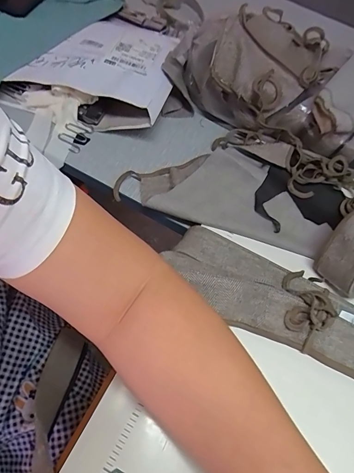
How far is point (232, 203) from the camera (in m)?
0.451
